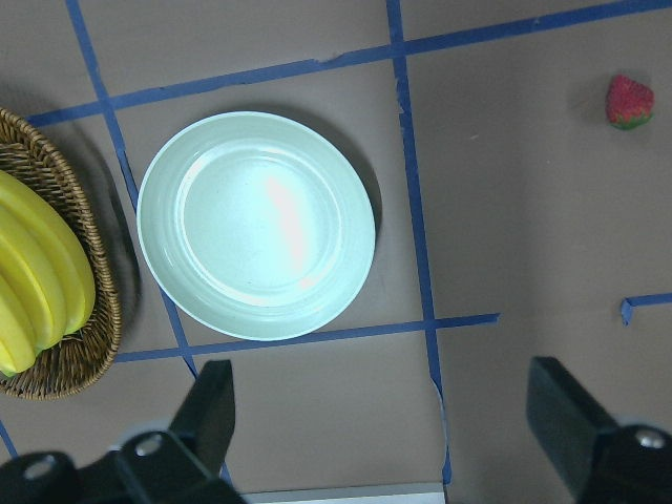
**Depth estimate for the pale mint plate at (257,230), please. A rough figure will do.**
approximately 42 centimeters

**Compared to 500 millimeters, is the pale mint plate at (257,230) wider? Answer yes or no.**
no

